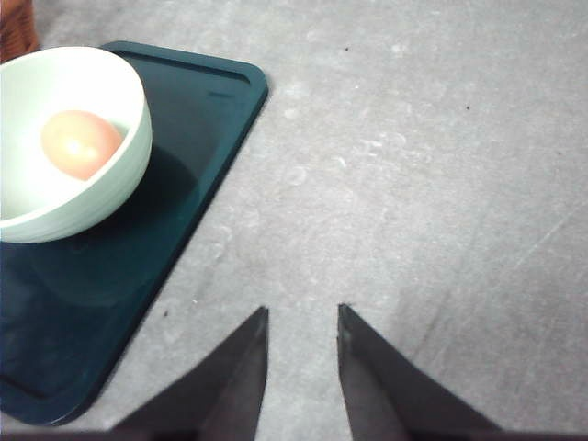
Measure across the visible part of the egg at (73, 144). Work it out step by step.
Real size ≈ 3.8 cm
Opposite edges: (53, 164), (100, 118)
Apparent size = sqrt((100 - 53)^2 + (164 - 118)^2) = 66 px
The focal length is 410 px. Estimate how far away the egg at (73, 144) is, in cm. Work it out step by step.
Depth = focal length * real size / apparent size = 410 * 3.8 / 66 = 23.6 cm
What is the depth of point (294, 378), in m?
0.212
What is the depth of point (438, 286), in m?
0.228
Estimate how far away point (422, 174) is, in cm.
26.5
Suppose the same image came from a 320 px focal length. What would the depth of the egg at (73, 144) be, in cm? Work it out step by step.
Depth = focal length * real size / apparent size = 320 * 3.8 / 66 = 18.4 cm
